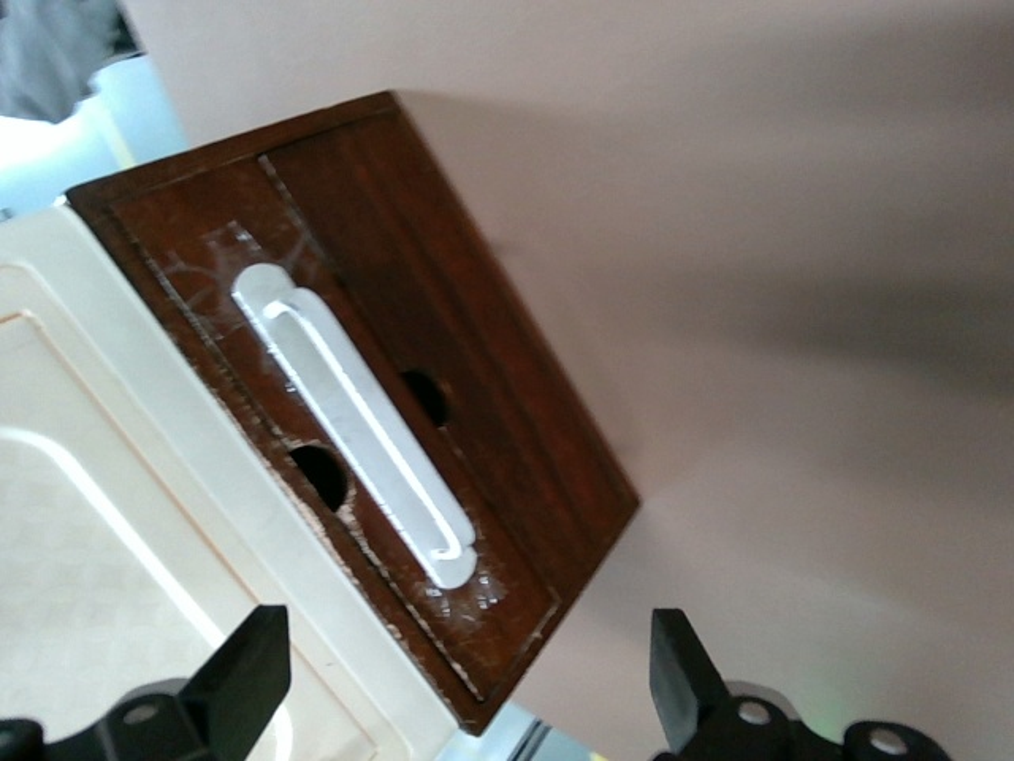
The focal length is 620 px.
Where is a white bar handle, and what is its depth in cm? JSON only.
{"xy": [357, 420], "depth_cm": 33.0}
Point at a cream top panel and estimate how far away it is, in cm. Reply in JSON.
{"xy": [111, 523], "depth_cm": 26.1}
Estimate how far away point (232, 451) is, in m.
0.296
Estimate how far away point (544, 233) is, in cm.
40.1
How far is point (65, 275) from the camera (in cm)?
26.4
